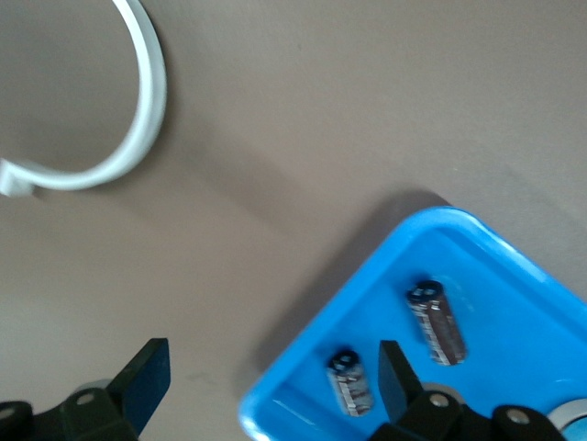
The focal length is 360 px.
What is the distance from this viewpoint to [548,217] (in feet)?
0.857

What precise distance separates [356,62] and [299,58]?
3.9 centimetres

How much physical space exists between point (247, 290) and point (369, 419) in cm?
17.1

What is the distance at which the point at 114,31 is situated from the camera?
0.248 metres

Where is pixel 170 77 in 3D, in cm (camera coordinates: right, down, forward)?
(-9.1, -10.6, 25.5)

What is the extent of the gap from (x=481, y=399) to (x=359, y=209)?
0.207 metres

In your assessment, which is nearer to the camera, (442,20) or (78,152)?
(442,20)

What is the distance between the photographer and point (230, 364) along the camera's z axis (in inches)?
12.95

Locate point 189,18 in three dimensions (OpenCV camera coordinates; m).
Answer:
(-0.073, -0.141, 0.242)

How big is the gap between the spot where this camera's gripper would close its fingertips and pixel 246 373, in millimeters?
187

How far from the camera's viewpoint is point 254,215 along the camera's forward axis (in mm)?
281

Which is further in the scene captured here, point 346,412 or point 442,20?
point 346,412

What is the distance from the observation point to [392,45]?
0.774 ft

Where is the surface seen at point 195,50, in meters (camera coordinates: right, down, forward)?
(-0.070, -0.122, 0.248)

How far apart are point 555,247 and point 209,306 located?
11.08 inches

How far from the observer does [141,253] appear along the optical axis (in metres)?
0.301

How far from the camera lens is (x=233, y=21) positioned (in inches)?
9.45

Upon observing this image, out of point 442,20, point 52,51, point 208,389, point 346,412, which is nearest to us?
point 442,20

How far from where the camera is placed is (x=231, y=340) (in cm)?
32.0

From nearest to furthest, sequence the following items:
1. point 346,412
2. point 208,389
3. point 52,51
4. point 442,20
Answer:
point 442,20, point 52,51, point 346,412, point 208,389

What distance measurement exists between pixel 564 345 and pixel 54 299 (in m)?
0.444

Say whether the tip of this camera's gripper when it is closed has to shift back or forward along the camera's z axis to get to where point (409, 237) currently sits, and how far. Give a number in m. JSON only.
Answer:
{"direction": "forward", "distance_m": 0.077}

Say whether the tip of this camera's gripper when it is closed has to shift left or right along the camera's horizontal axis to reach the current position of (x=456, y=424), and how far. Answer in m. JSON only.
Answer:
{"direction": "right", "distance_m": 0.054}

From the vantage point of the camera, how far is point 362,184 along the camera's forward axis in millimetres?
266

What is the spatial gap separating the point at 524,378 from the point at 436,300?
12.9 centimetres

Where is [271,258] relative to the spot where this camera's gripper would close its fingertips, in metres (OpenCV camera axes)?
(-0.010, -0.034, 0.127)

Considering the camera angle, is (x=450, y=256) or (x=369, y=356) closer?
(x=450, y=256)
